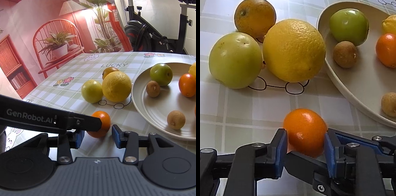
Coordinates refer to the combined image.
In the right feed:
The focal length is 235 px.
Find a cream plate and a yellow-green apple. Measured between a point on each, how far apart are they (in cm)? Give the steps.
Cream plate: pixel (358, 81), depth ≈ 24.4 cm
Yellow-green apple: pixel (235, 60), depth ≈ 16.5 cm
Difference in the image plane ≈ 10.8 cm
Depth difference = 24.4 - 16.5 = 7.9 cm
Straight-line distance = √(difference in the image plane² + depth difference²) = √(10.8² + 7.9²) = 13.4 cm
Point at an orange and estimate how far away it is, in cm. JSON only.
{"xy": [255, 16], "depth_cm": 20.4}
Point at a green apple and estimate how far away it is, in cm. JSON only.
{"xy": [348, 26], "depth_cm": 24.5}
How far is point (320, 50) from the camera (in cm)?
18.9
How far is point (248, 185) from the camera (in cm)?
6.9
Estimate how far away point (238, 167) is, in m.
0.080
